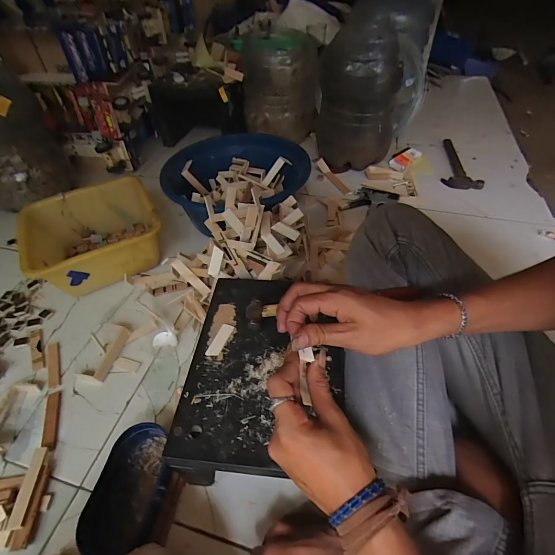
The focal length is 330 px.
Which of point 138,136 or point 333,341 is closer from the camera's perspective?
point 333,341

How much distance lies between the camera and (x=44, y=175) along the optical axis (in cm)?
84.8

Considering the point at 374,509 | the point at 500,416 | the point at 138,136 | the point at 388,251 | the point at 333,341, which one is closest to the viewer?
the point at 374,509

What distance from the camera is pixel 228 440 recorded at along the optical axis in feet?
1.246

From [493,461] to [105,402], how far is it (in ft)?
1.870

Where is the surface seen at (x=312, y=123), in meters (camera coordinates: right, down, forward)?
(0.127, -0.556, 1.191)

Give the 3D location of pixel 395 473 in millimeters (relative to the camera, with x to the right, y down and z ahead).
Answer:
(132, 220, 370)

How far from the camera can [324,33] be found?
1129 millimetres

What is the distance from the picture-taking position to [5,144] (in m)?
0.765

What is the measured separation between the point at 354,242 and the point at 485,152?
87.2 cm

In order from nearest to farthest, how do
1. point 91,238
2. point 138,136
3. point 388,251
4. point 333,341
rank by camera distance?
point 333,341
point 388,251
point 91,238
point 138,136

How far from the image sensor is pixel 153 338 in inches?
24.41

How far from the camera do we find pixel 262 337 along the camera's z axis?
474 millimetres

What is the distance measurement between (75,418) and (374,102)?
94.5cm

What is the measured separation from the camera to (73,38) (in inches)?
30.72

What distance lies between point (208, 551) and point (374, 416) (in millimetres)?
269

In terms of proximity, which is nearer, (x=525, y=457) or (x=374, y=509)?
(x=374, y=509)

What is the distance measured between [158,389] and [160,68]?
103.0cm

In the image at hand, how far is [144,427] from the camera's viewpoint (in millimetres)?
486

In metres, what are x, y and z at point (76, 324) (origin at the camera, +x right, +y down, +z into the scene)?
(-0.408, 0.095, 0.671)

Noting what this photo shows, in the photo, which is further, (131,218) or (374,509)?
(131,218)

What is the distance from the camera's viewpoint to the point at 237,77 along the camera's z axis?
38.34 inches

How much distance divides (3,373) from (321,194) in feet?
2.701
